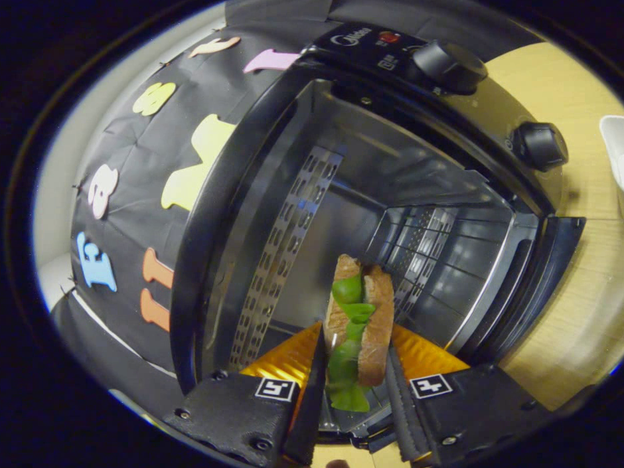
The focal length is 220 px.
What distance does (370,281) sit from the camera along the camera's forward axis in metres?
0.106

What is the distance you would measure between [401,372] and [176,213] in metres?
0.686

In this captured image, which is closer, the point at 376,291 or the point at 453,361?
the point at 453,361

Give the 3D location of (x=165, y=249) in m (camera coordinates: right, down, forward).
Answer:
(-0.473, 0.052, 0.567)

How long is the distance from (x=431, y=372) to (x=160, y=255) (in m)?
0.744

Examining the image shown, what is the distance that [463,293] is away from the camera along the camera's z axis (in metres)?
0.134

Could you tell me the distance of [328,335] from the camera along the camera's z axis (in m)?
0.103

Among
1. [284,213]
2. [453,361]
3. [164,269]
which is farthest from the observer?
[164,269]

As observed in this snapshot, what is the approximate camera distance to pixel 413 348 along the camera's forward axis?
8.5 centimetres

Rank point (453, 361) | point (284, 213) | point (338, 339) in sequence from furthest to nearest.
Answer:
1. point (284, 213)
2. point (338, 339)
3. point (453, 361)

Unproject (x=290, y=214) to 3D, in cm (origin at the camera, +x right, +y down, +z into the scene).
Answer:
(-1.7, -1.7, 17.0)

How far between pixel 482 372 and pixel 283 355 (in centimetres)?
9.0

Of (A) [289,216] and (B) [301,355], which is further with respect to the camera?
(A) [289,216]

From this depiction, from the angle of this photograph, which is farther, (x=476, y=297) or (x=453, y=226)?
(x=453, y=226)

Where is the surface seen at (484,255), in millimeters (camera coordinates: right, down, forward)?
(130, 19, 124)

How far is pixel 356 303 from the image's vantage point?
10.0 centimetres

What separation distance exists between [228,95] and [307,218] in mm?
678

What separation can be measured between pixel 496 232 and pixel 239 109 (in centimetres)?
70.1

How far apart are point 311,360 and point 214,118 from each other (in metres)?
0.722

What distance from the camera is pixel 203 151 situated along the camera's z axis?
1.787ft

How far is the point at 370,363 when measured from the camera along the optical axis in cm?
8.4

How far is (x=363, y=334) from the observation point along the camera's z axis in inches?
3.65

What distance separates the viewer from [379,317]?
9.6 centimetres
